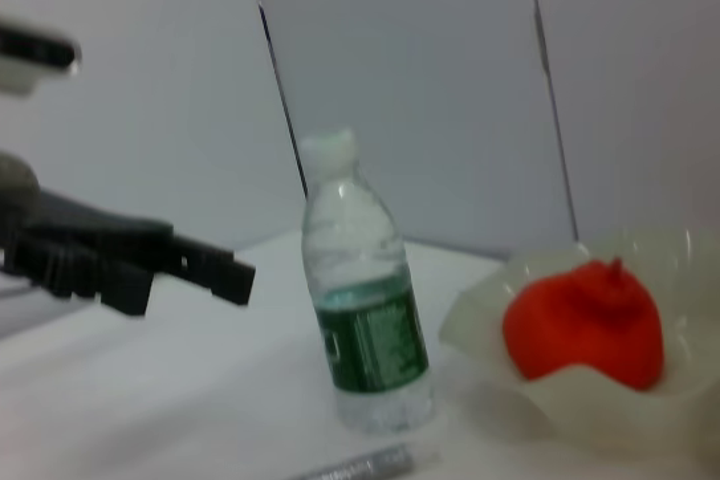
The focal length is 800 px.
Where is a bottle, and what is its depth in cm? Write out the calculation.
Location: (353, 248)
Endpoints: (327, 137), (392, 432)
Size in pixels = √((392 - 327)² + (432 - 137)²) = 302 px
Physical size ≈ 17.1 cm
Distance from the camera = focal length · physical size / size in pixels = 800 · 17.1 / 302 = 45.3 cm
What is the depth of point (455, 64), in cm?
68.5
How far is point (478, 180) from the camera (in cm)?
70.4
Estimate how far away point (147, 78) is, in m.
0.871
